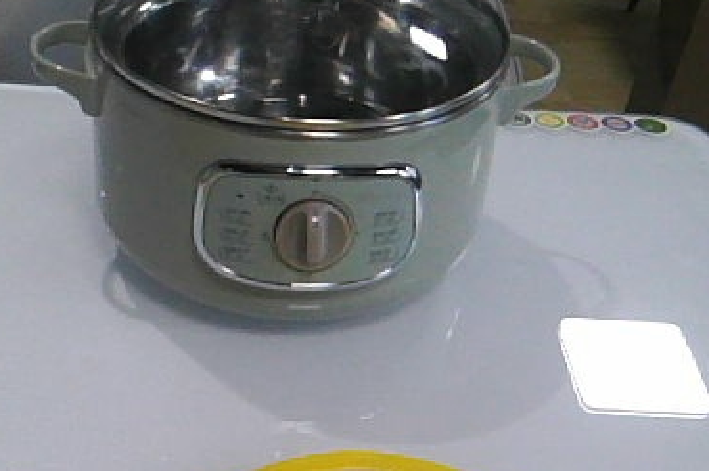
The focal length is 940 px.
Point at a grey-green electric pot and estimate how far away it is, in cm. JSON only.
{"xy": [378, 121], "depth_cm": 46.7}
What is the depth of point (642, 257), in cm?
64.3
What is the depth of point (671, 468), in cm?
50.5
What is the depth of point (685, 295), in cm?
61.5
